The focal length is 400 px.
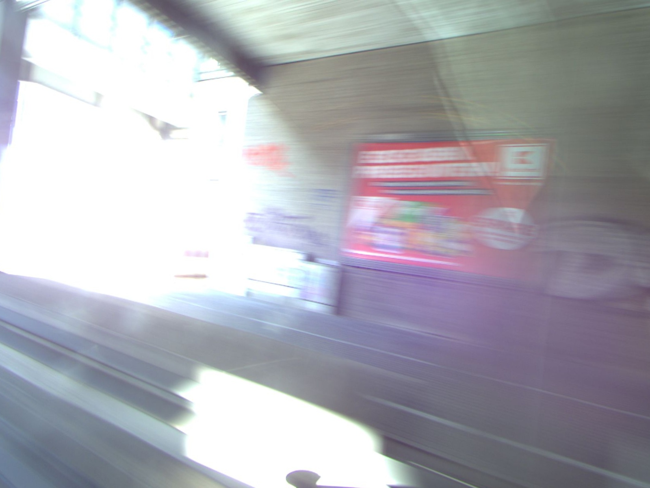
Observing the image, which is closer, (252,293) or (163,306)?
(163,306)

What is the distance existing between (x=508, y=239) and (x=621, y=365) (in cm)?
642

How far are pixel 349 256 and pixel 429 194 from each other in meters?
2.15

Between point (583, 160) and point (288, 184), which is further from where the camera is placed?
point (288, 184)

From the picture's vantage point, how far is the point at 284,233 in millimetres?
10130

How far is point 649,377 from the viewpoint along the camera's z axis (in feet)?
21.5

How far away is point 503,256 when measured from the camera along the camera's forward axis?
2005 millimetres

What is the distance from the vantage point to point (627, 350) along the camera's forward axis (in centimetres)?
670

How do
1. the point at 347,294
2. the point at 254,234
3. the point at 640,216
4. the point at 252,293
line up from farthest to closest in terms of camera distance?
the point at 254,234 > the point at 252,293 > the point at 347,294 > the point at 640,216

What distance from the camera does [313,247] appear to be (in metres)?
9.70

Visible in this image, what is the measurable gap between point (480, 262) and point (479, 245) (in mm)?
317

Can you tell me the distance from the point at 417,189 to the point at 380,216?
0.96 m

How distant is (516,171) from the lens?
6.57 feet

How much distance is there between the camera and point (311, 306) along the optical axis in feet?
29.8

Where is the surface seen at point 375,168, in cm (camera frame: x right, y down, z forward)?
(112, -160, 902)

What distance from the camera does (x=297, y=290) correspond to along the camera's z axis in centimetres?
934

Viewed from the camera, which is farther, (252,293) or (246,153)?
(246,153)

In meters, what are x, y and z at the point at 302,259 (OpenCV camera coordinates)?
(-0.55, 0.35, 9.37)

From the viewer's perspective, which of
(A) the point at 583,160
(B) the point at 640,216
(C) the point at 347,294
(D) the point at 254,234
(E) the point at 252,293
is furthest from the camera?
(D) the point at 254,234

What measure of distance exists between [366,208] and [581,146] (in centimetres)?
718

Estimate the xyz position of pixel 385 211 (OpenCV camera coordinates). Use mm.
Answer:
(1311, -667, 8809)

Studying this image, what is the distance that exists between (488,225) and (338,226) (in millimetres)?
3221

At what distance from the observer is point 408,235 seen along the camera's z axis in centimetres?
854
